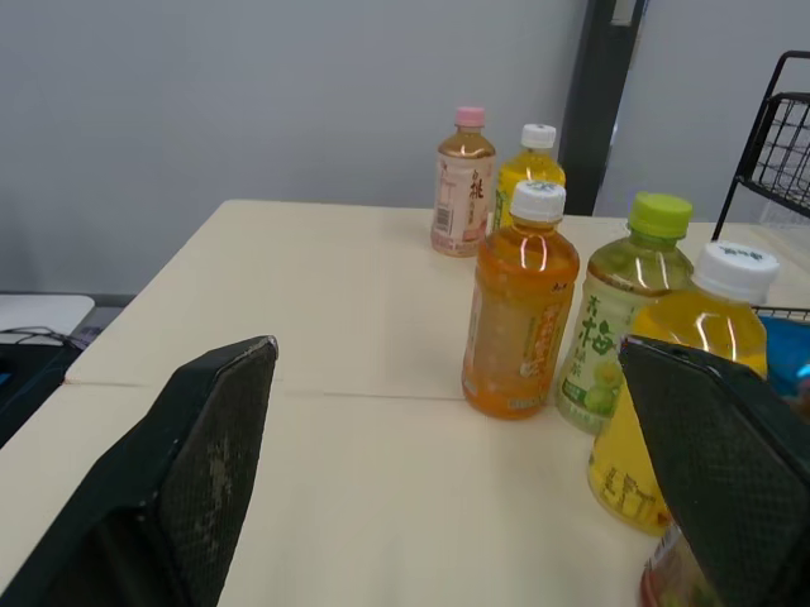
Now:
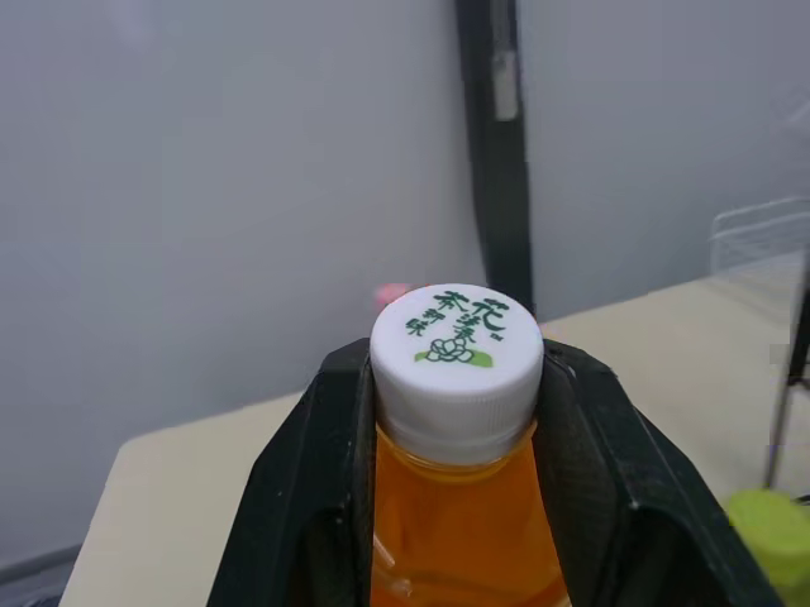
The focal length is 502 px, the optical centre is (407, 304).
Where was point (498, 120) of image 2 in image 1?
[613, 24]
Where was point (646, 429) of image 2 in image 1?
on the gripper
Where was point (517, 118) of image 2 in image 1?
[630, 26]
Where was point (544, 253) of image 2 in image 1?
[617, 171]
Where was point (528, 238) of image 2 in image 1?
[606, 149]
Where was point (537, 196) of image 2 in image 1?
[627, 113]
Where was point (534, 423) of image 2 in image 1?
on the gripper
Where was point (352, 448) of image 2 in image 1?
on the gripper
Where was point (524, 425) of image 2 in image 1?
on the gripper
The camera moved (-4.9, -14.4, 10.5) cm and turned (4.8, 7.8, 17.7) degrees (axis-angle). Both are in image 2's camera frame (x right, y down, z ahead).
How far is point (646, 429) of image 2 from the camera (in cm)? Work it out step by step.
In image 1: it moves with the camera, so can't triangulate
Depth ≈ 6.4 cm
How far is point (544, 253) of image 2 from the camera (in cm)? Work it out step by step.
In image 1: (617, 171)
Lens distortion: small
Without the rotation = (617, 171) rotated by (-4.8, -7.8, -17.7) degrees = (498, 175)
Shift in y = 175 - 253 = -78 px
Pixels from centre = 175 - 304 = -129 px
Depth = (focal length · move down - pixels from centre · move ahead) / shift = (502 · (-14.4) - (-129) · 10.5) / (-78) = (-7228.8 - (-1354.5)) / (-78) = -5874.3 / (-78) = 75.3 cm
